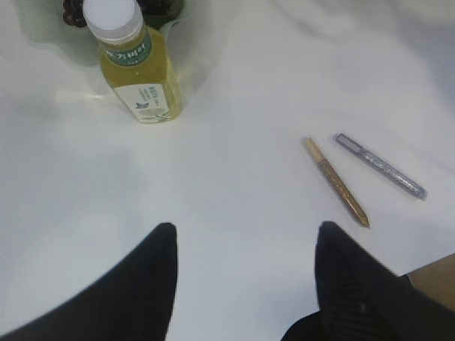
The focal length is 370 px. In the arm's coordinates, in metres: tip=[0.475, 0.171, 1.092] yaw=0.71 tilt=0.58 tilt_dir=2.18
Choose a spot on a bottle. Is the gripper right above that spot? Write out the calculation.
Bottle: pixel (136, 65)
Spot straight below the gripper: (226, 233)
Offset right in the picture: about -0.083 m
Offset up in the picture: about 0.144 m
Picture right, in the arm's axes = (cos(yaw), sin(yaw)) = (cos(0.71), sin(0.71)) = (0.758, 0.652)
Picture up, in the arm's axes = (-sin(yaw), cos(yaw)) = (-0.652, 0.758)
Move = offset right * picture right + offset up * picture up = -0.083 * (0.758, 0.652) + 0.144 * (-0.652, 0.758) = (-0.157, 0.055) m
Target = tip + move = (0.475, 0.171) + (-0.157, 0.055) = (0.318, 0.226) m
Length of the move = sqrt((-0.157)^2 + 0.055^2) = 0.166 m
Lined up (within 0.02 m)? 0.166 >= 0.02, so no
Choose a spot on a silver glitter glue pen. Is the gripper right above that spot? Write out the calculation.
Silver glitter glue pen: pixel (384, 168)
Spot straight below the gripper: (226, 233)
Offset right in the picture: about 0.195 m
Offset up in the picture: about 0.081 m
Picture right, in the arm's axes = (cos(yaw), sin(yaw)) = (cos(0.71), sin(0.71)) = (0.758, 0.652)
Picture up, in the arm's axes = (-sin(yaw), cos(yaw)) = (-0.652, 0.758)
Move = offset right * picture right + offset up * picture up = 0.195 * (0.758, 0.652) + 0.081 * (-0.652, 0.758) = (0.095, 0.189) m
Target = tip + move = (0.475, 0.171) + (0.095, 0.189) = (0.570, 0.360) m
Length of the move = sqrt(0.095^2 + 0.189^2) = 0.212 m
Lined up (within 0.02 m)? 0.212 >= 0.02, so no
